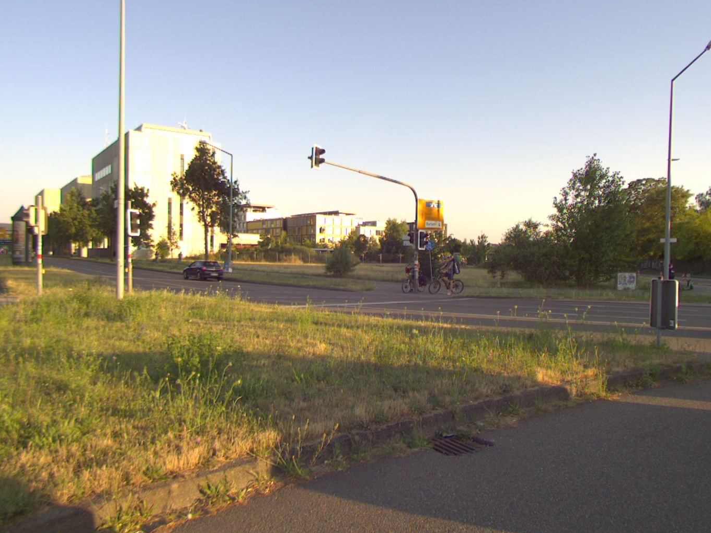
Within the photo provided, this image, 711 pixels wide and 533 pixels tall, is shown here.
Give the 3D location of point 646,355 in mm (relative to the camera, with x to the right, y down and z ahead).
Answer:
(4059, 1185, 7273)

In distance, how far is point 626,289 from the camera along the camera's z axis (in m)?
26.2

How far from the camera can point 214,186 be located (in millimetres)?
44312

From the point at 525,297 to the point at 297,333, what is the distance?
16.5 m

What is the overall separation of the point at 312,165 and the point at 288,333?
14.4 m

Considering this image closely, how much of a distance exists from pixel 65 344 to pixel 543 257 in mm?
28801

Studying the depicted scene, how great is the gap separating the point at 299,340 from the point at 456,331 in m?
2.89

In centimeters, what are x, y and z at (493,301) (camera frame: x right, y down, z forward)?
(531, 130, 1995)

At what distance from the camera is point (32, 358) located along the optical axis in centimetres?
594

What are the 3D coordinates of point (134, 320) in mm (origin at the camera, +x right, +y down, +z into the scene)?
(-3960, 920, 9274)

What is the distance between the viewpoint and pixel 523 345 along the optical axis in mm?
7842

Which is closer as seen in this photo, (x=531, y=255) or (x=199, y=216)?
(x=531, y=255)

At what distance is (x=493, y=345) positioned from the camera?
298 inches

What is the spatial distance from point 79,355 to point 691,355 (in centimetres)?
839

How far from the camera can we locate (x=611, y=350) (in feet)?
24.8

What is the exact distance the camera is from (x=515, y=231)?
31.5 meters

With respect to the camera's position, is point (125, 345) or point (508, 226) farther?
point (508, 226)

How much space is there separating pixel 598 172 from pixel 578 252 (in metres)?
4.72

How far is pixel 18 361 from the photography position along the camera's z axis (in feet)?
20.4

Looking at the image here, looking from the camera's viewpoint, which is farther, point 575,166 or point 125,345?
point 575,166

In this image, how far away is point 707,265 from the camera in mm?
67388

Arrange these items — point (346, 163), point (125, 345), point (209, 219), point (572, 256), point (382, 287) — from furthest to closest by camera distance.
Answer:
1. point (209, 219)
2. point (572, 256)
3. point (382, 287)
4. point (346, 163)
5. point (125, 345)

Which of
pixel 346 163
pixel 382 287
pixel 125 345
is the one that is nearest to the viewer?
pixel 125 345
